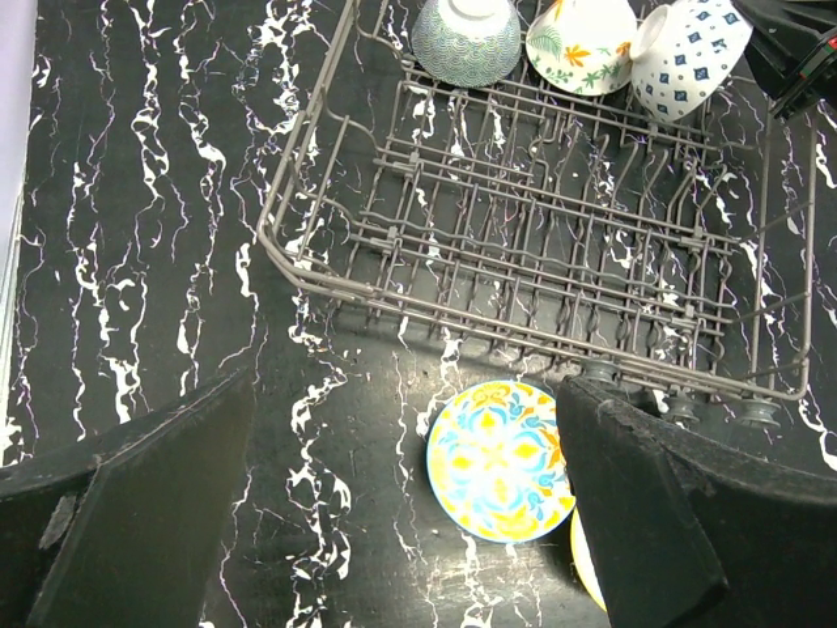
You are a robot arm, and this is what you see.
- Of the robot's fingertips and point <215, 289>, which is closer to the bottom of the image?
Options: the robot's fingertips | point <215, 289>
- the robot's fingertips
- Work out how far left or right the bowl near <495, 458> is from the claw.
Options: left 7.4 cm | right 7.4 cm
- right 7.4 cm
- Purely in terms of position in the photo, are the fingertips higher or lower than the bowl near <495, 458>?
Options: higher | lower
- higher
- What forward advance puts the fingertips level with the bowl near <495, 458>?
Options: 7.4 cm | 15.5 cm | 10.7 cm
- 10.7 cm
